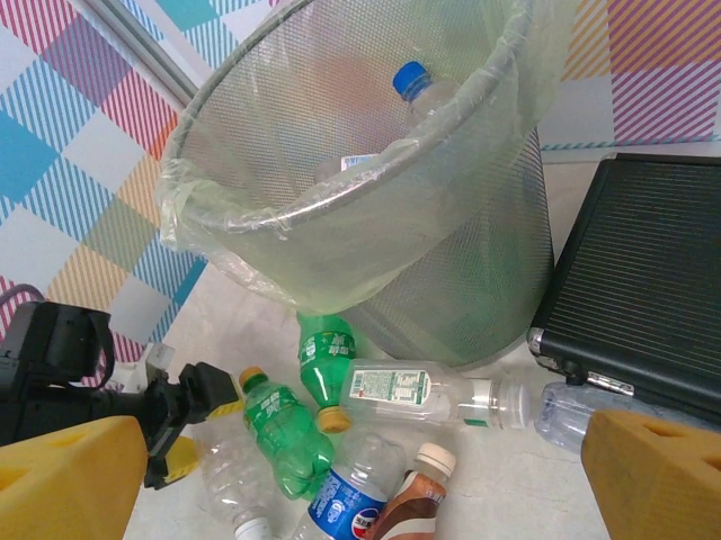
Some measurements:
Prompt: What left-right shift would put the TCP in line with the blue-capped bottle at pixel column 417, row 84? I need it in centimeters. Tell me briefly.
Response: Should be 5.2 cm right.

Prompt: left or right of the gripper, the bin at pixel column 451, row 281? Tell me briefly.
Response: Right, as far as I can tell.

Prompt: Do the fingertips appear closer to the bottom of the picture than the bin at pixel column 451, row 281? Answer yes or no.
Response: Yes.

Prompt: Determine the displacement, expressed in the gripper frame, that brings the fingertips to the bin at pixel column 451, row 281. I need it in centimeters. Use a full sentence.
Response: It's 6.3 cm right, 6.7 cm down and 19.9 cm forward in the gripper's frame.

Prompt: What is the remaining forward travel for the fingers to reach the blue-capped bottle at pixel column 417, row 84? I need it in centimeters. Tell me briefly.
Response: 35.5 cm forward.

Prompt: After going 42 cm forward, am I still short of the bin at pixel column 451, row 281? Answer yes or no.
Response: no

